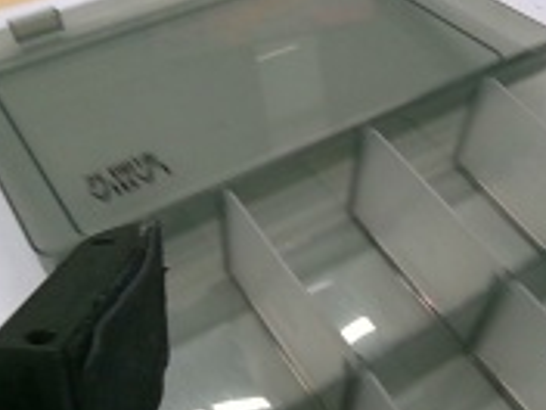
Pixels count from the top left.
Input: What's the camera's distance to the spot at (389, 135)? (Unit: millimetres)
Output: 217 mm
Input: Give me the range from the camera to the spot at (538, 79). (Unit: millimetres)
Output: 242 mm
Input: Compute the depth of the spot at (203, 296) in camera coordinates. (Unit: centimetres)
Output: 21.4 cm
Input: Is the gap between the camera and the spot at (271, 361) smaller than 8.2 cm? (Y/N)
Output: N
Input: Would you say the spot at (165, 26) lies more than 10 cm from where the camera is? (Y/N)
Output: Y
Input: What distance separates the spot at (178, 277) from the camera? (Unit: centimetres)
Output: 21.8 cm
